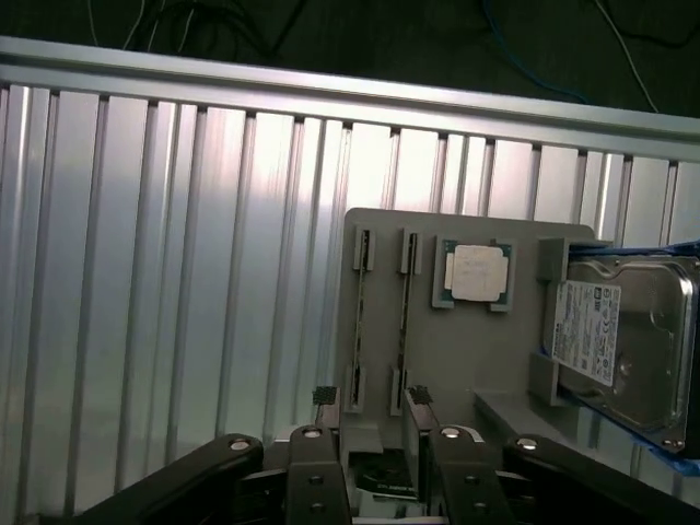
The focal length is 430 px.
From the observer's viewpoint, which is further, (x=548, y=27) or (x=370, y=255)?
(x=548, y=27)

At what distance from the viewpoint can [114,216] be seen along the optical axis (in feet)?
1.14

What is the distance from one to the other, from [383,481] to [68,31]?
4.488 ft

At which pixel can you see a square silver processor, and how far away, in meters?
(476, 271), 0.335 meters

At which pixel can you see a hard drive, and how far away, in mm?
(623, 339), 249 mm

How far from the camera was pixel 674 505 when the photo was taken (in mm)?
77

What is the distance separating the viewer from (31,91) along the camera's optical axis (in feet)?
1.13

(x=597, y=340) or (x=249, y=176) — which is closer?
(x=597, y=340)

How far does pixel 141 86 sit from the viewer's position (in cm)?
34.7

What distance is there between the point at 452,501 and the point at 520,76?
4.221 feet

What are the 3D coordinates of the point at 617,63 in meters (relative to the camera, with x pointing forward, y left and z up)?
(1.169, -0.738, 0.560)

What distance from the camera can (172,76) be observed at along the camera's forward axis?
1.132 ft

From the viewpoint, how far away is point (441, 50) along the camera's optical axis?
1132 mm

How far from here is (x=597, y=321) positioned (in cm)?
27.4

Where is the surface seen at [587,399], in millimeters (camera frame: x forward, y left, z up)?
(286, -160, -88)

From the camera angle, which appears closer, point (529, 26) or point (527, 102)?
point (527, 102)

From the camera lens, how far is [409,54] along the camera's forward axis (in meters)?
1.13

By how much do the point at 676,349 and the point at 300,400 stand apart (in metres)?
0.26

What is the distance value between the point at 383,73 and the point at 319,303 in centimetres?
94.3
